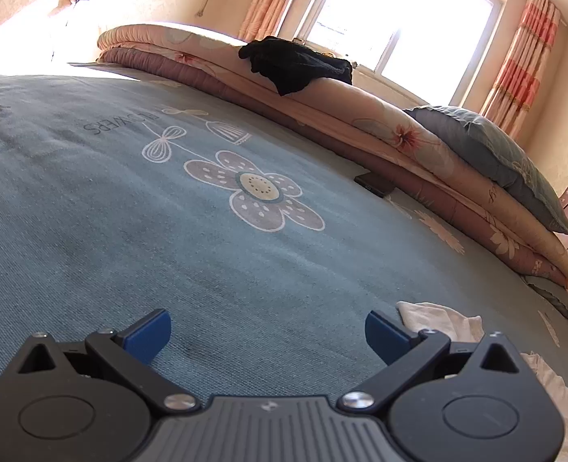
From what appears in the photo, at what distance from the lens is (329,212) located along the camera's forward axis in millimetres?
400

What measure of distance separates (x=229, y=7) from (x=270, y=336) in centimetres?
261.5

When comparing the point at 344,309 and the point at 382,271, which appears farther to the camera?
the point at 382,271

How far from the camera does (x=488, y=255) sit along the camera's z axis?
73.7cm

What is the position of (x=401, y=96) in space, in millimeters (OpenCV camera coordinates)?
(929, -1060, 2098)

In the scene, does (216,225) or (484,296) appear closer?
(216,225)

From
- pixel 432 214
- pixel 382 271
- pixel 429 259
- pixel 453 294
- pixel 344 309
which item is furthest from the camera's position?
pixel 432 214

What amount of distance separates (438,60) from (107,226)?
8.732ft

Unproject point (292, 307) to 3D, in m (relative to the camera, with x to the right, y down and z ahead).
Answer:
(0.007, 0.055, 0.213)

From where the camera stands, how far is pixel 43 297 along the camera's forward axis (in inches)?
4.91

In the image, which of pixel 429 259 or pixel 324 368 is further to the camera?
pixel 429 259

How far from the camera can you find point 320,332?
202 millimetres

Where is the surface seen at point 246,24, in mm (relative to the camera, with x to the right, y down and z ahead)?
(-273, -1620, 1961)

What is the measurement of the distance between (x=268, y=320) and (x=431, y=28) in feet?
8.870

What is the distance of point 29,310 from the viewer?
0.113 m

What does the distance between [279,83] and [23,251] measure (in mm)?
701

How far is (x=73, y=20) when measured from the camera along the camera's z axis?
2.950 ft

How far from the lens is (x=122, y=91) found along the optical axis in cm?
48.4

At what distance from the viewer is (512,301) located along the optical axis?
50.8 cm

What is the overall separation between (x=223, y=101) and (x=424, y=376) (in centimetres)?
82.0

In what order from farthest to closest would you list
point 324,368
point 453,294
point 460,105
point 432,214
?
point 460,105 > point 432,214 > point 453,294 > point 324,368

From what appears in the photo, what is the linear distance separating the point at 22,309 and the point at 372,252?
0.344 m

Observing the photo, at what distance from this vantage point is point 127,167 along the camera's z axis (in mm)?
269
